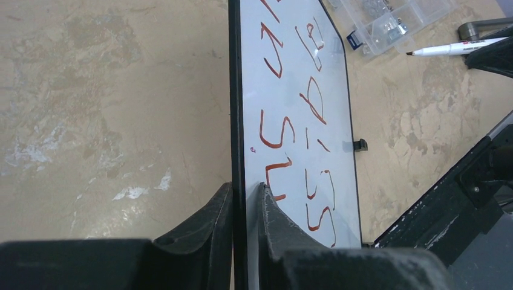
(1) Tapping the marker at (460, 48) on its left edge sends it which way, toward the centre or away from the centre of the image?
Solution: Away from the centre.
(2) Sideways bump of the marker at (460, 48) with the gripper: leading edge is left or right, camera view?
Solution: Right.
